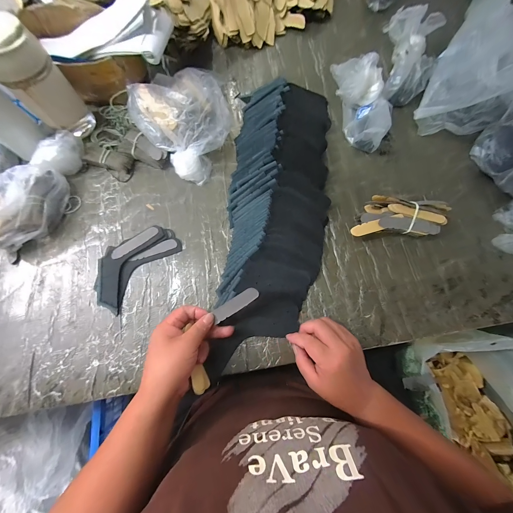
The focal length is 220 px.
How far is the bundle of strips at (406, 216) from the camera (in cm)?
38.5
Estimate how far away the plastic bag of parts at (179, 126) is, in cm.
41.9
